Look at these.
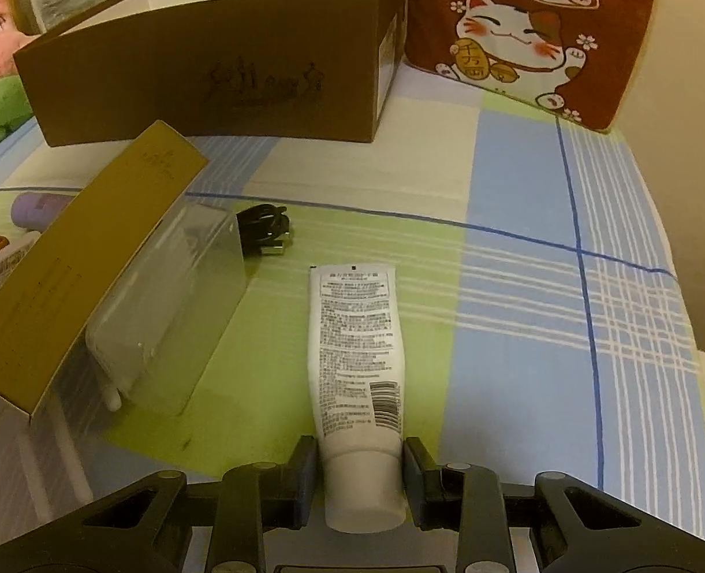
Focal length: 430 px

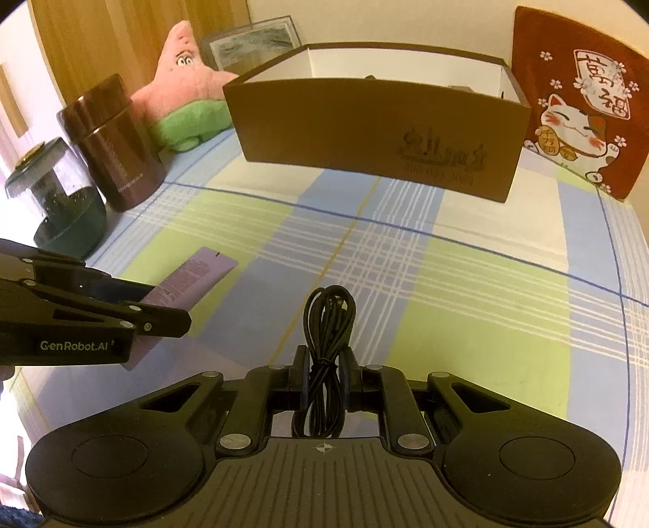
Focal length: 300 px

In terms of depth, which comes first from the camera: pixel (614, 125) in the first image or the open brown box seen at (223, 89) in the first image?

open brown box seen at (223, 89) in the first image

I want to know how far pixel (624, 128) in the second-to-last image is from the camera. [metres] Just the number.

0.587

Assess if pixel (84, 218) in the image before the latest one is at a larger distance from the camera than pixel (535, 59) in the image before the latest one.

No

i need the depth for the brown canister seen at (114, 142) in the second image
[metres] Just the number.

0.300

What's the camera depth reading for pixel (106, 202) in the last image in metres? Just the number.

0.375

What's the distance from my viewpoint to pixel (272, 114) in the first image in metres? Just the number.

0.309

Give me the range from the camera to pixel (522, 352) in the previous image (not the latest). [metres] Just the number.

0.199

